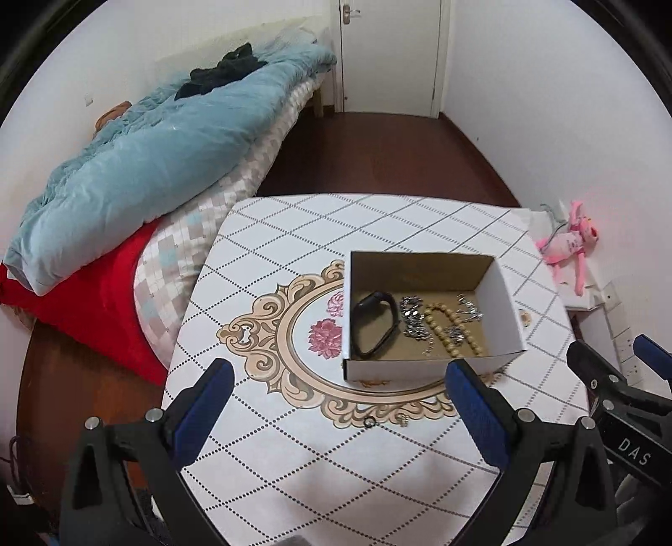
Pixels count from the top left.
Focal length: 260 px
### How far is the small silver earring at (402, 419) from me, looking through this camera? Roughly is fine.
Approx. 0.23 m

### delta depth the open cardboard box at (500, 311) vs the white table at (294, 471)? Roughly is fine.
Approx. 0.04 m

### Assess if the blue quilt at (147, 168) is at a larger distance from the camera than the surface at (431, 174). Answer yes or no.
No

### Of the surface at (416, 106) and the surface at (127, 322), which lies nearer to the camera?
The surface at (127, 322)

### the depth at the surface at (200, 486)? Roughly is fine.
Approx. 0.18 m

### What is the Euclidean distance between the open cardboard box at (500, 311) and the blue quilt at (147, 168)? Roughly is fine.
Approx. 0.54 m

